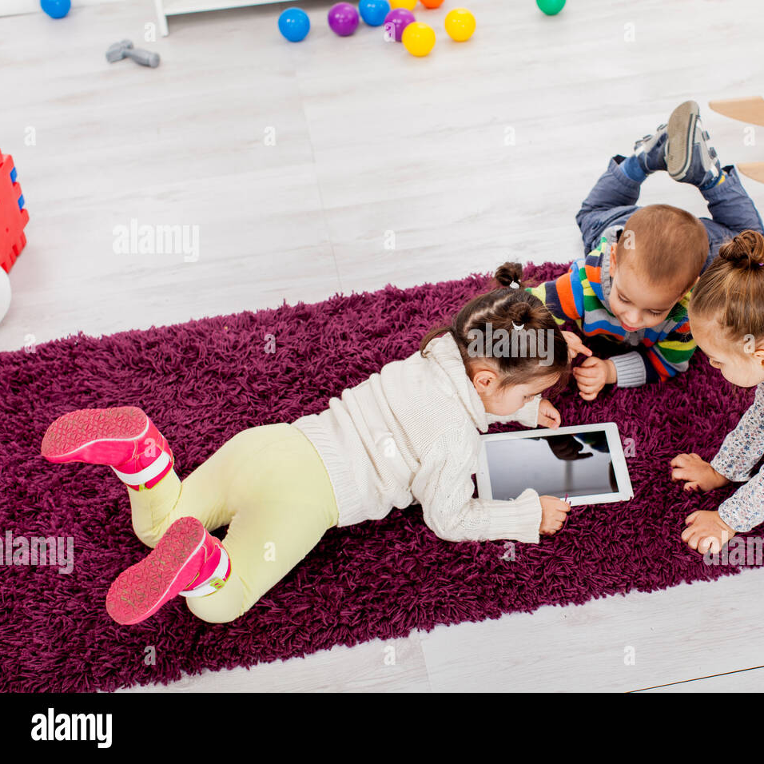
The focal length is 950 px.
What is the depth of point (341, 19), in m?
2.676
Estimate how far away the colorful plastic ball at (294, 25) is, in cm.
264.5
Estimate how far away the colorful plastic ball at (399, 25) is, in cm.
264.8
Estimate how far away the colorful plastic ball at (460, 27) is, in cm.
264.6
